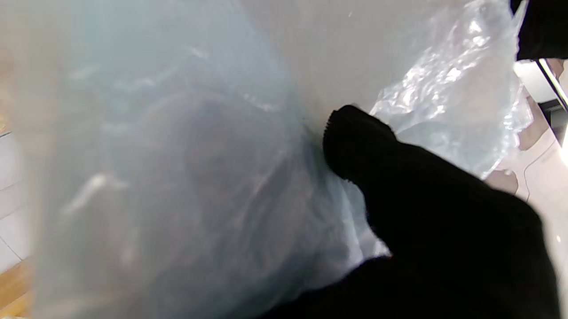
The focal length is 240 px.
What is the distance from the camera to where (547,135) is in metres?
0.752

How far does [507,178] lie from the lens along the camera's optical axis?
616 mm

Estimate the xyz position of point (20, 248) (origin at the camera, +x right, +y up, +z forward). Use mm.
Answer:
(-290, -99, 261)

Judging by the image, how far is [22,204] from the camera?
266mm

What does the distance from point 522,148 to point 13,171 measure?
3.564 feet

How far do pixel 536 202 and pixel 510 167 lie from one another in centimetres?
11.7

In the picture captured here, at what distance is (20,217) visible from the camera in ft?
0.866

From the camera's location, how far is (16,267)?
258 millimetres

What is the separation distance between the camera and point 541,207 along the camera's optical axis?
0.646 metres

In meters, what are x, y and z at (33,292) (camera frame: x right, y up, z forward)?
(-0.275, -0.147, 0.260)

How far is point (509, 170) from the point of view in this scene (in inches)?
24.94

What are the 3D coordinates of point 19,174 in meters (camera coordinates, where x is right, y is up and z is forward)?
(-0.297, -0.018, 0.267)

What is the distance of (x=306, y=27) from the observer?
0.418 feet

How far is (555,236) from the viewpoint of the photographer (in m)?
0.624
